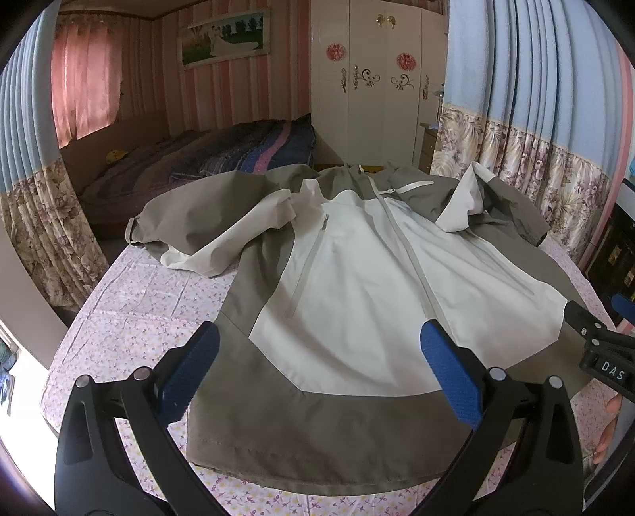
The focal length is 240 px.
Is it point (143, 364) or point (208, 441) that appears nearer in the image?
point (208, 441)

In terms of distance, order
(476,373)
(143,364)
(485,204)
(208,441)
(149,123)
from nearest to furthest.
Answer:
(476,373), (208,441), (143,364), (485,204), (149,123)

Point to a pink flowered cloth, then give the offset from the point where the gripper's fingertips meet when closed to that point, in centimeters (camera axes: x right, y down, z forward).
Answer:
(131, 302), offset (-28.8, 3.8, 16.1)

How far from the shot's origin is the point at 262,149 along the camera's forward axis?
1676 mm

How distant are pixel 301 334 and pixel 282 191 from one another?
10.80 inches

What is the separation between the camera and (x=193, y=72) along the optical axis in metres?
2.42

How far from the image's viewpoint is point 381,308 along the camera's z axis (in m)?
0.30

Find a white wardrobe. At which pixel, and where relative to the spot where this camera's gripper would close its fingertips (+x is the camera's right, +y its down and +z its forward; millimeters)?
(377, 79), offset (658, -1983, 2011)

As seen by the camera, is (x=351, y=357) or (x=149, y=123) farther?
(x=149, y=123)

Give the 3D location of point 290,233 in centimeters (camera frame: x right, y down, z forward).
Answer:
(-5.0, -4.1, 44.1)

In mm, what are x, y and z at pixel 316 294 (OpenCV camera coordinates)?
(-3, 51, 319)

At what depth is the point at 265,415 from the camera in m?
0.18

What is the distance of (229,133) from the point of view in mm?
2381

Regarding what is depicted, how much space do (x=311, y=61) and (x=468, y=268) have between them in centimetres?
276.1

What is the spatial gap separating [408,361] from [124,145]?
11.271 feet

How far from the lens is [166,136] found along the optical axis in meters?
2.91

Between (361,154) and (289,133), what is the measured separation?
0.98 metres

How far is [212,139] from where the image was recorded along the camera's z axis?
221.9cm

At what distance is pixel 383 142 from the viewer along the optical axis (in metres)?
2.62
